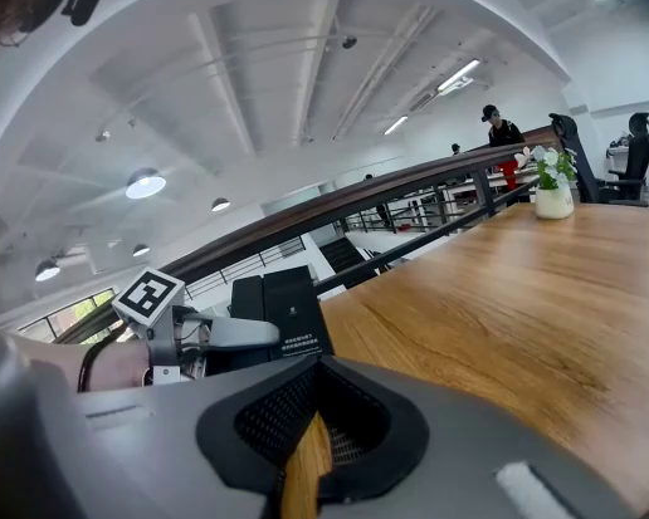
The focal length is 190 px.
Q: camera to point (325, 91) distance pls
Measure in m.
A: That's 3.36 meters.
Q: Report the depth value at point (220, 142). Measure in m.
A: Around 3.87 meters.
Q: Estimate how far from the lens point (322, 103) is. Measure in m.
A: About 3.82 meters.
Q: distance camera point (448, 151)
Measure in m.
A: Depth: 4.37 meters.
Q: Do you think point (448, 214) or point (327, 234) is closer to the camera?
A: Point (448, 214), by the look of it.
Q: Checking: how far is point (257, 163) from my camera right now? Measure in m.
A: I'd estimate 5.41 meters.
